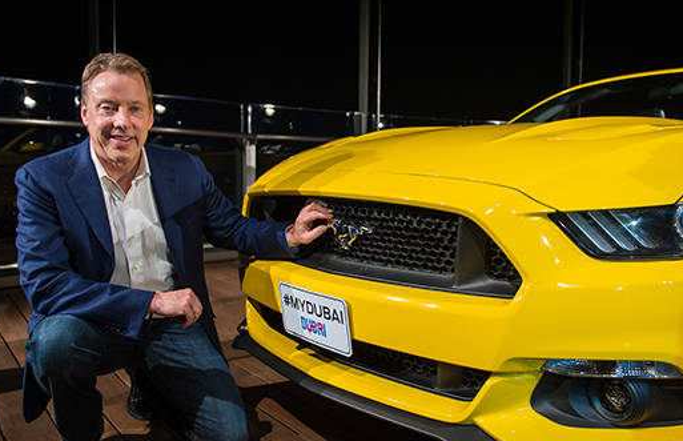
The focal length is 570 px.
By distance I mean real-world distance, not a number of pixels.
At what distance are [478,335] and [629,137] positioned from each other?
63 centimetres

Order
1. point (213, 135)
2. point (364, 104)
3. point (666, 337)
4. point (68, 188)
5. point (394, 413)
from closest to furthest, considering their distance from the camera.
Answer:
1. point (666, 337)
2. point (394, 413)
3. point (68, 188)
4. point (213, 135)
5. point (364, 104)

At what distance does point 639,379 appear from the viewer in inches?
40.8

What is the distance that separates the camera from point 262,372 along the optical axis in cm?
221

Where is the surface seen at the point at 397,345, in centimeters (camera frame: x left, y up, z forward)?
(-12, -27, 122)

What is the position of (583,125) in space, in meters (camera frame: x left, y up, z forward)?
(-0.72, 0.28, 1.66)

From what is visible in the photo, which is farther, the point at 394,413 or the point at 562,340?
the point at 394,413

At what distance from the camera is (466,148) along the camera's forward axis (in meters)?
1.46

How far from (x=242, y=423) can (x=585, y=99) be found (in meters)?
2.03

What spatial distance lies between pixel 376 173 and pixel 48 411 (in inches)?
52.4

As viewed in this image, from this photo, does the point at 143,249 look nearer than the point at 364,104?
Yes

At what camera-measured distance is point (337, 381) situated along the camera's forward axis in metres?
1.38

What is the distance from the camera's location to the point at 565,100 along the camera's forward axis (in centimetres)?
260

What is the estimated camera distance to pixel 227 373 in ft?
5.40

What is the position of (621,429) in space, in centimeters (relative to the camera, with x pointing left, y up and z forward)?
(-53, -40, 105)

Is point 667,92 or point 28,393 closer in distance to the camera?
point 28,393

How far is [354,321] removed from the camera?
1.29m

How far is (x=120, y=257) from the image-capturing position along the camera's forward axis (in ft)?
5.13

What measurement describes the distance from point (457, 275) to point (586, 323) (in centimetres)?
28

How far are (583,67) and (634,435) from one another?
282 inches

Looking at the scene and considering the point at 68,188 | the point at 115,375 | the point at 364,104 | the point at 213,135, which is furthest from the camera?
the point at 364,104

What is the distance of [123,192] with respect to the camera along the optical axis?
160cm

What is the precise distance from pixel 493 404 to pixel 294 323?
1.86 feet
